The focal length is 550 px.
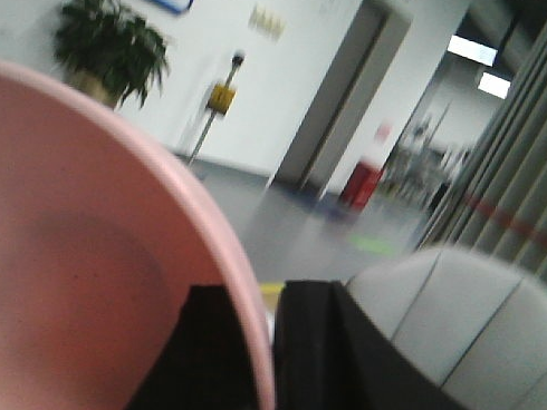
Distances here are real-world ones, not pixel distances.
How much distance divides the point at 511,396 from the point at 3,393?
1.000 metres

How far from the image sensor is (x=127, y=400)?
0.492 feet

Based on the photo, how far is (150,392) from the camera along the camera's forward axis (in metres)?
0.084

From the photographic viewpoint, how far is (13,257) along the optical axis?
151mm

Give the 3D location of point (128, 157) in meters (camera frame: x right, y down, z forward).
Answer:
(-0.034, -0.011, 0.127)

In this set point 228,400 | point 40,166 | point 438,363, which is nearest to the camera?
point 228,400

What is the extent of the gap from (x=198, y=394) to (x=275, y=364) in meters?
0.017

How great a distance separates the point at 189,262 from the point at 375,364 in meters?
0.063

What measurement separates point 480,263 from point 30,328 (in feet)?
3.458

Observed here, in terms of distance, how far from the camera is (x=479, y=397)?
1019 millimetres

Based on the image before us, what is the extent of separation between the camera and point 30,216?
5.88 inches

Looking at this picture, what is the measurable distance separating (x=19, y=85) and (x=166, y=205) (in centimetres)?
4.2

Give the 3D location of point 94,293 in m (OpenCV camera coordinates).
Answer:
(-0.049, 0.024, 0.149)

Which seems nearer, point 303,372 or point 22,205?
point 303,372

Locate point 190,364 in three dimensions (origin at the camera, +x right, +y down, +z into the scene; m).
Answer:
(-0.014, 0.026, 0.091)

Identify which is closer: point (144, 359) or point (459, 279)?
point (144, 359)

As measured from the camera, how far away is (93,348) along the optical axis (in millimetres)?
152

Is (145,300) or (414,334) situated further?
(414,334)

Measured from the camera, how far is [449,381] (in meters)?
1.063

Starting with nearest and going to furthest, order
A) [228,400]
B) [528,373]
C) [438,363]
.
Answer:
[228,400] → [528,373] → [438,363]

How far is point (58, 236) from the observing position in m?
0.150

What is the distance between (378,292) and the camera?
106.8 cm

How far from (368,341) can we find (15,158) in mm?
98
